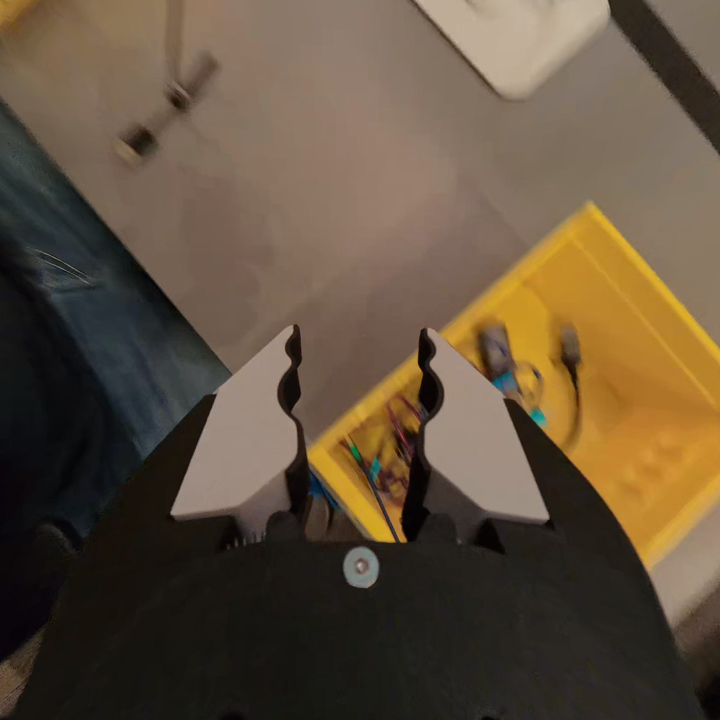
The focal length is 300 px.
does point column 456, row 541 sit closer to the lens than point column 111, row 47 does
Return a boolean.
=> true
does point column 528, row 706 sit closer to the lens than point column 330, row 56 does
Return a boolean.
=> true
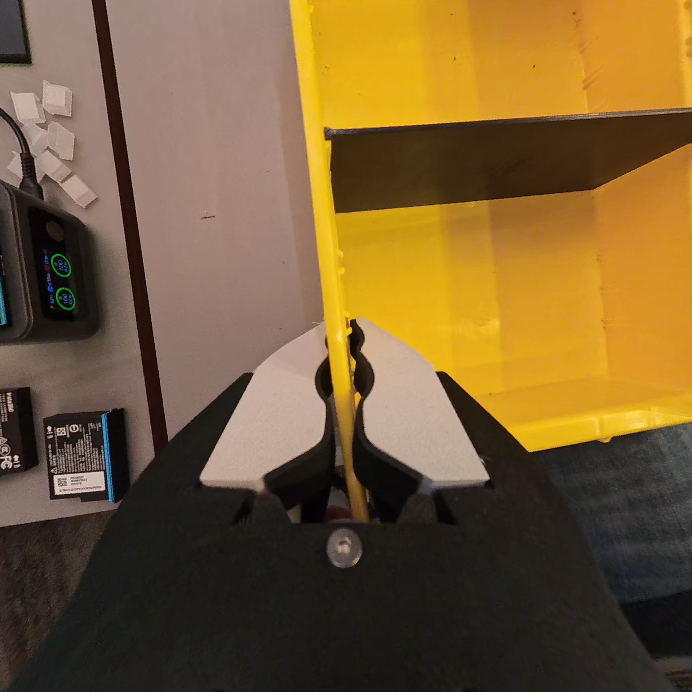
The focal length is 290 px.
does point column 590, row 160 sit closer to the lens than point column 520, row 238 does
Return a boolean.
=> true
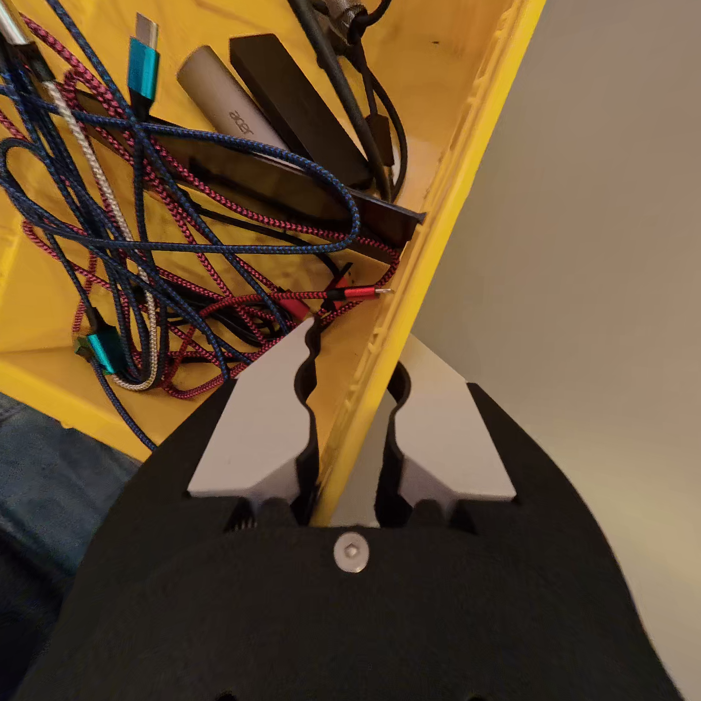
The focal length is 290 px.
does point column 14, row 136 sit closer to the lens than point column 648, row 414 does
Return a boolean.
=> true
